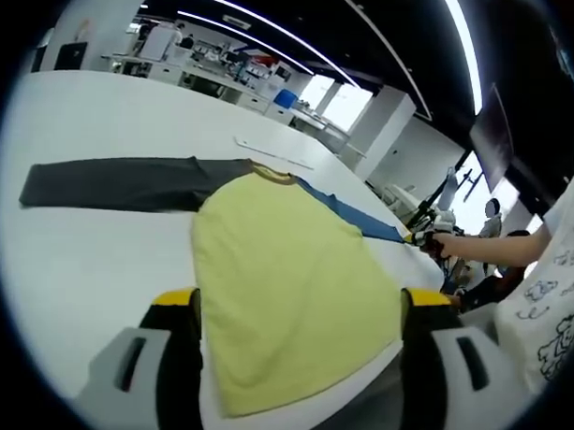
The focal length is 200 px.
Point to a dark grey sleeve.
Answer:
(112, 183)

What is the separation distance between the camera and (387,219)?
2.324ft

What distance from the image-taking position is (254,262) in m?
0.23

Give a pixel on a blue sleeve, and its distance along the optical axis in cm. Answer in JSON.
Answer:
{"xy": [351, 216], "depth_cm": 52.3}

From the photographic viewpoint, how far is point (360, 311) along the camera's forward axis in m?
0.25

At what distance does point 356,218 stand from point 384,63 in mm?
4463

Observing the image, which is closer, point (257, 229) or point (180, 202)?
point (180, 202)

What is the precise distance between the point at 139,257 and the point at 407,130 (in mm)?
6010

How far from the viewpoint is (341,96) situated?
546.4cm

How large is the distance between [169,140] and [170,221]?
23.2 cm

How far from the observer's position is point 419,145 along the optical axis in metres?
4.18

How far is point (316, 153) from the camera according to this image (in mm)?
916

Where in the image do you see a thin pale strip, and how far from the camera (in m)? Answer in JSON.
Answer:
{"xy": [272, 150], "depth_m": 0.610}

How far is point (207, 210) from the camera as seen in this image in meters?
0.26

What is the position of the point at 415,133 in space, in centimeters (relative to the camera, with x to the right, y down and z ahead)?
(349.5, -223.7, 423.4)

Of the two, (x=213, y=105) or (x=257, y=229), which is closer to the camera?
(x=257, y=229)

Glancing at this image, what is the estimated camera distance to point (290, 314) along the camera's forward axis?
0.656 ft

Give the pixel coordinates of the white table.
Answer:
[75,269]

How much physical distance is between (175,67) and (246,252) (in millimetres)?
2317

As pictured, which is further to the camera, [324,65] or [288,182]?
[324,65]

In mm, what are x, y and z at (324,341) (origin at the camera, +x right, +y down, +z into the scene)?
(40, 145, 188)
